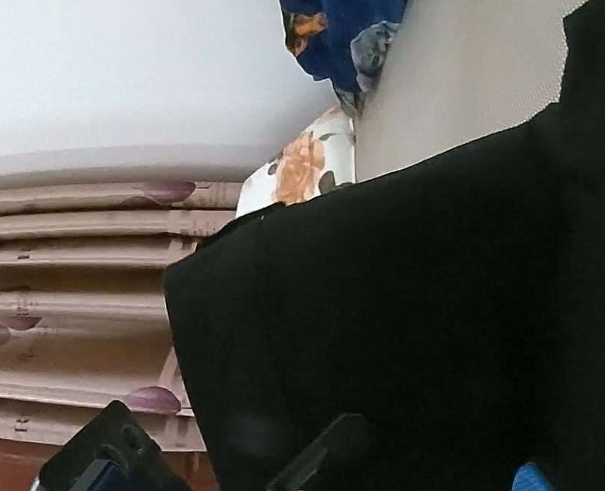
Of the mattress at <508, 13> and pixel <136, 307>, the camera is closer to the mattress at <508, 13>.
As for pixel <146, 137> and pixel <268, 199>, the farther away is pixel <146, 137>.
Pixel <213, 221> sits 115.5 cm from the camera.
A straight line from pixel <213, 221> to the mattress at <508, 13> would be 95.6 cm long.
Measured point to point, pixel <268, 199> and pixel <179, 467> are 69.2 cm apart.
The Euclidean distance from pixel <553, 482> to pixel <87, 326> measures 119.3 cm.
